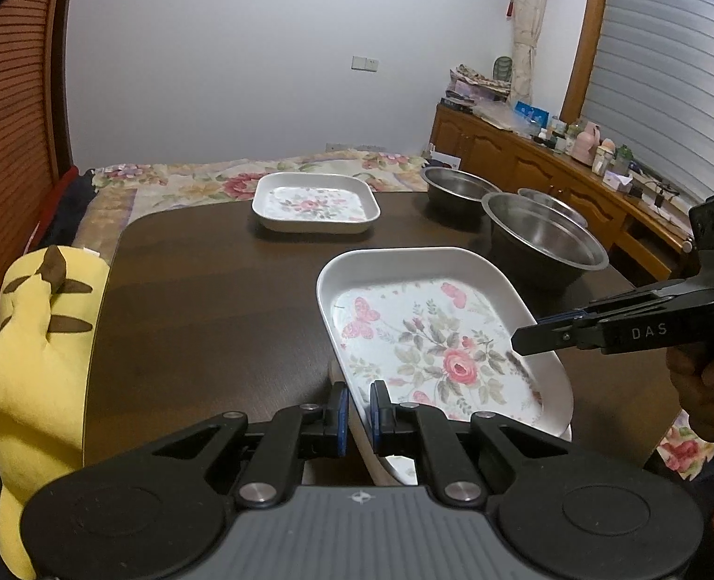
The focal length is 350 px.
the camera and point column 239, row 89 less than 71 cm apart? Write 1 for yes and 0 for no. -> 0
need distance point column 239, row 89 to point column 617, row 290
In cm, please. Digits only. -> 202.7
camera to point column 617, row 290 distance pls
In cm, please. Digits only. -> 40.8
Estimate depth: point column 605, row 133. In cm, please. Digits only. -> 146.2
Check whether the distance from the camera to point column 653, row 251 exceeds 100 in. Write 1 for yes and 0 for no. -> 0
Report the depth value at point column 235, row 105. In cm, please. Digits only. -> 173.6
